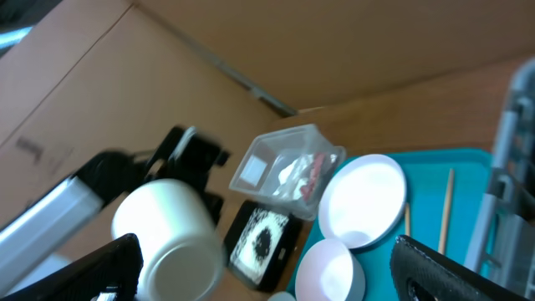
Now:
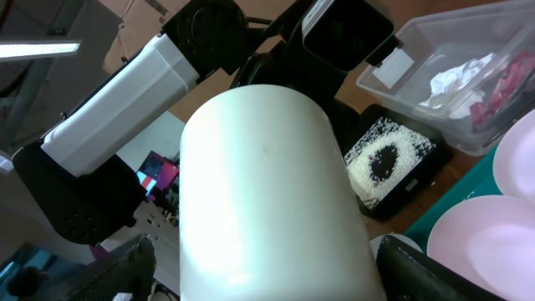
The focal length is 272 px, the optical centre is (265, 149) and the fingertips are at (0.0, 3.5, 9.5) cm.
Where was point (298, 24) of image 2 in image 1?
[172, 154]
